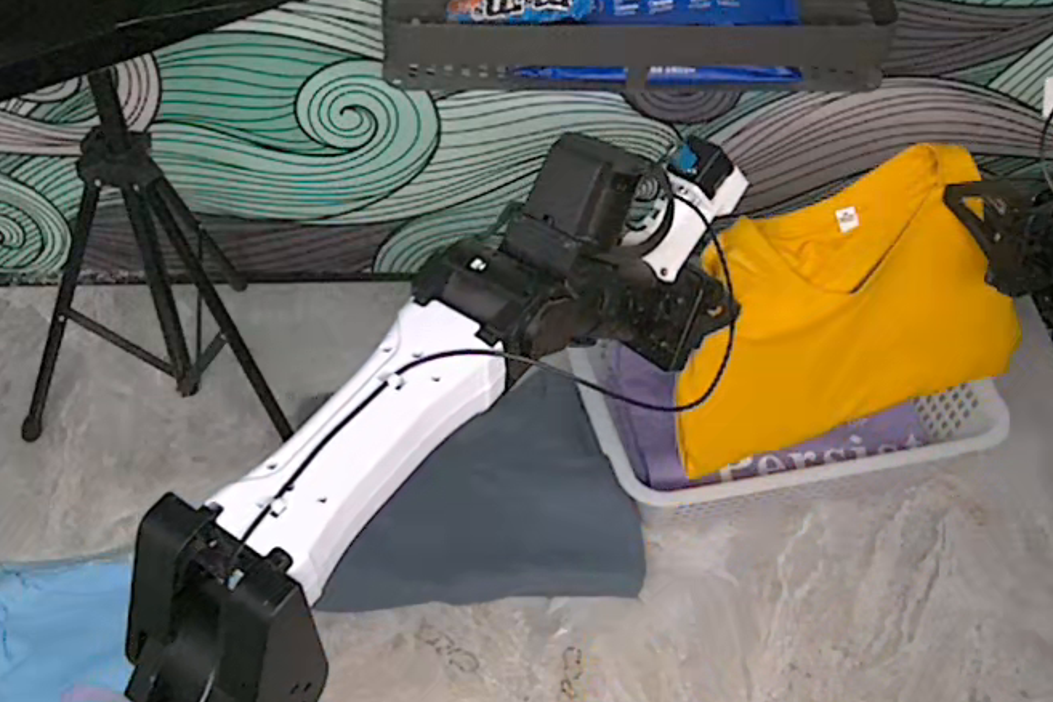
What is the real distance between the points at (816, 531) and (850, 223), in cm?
31.2
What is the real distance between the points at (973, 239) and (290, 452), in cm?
53.8
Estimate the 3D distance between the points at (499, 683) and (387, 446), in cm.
40.6
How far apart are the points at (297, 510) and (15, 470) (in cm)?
59.5
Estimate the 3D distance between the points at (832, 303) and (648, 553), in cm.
28.6
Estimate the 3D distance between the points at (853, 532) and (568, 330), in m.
0.476
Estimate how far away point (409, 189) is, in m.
1.199
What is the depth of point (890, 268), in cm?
87.1
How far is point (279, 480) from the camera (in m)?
0.590
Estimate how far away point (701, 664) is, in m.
0.943
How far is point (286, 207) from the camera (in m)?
1.225
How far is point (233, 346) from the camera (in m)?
1.001
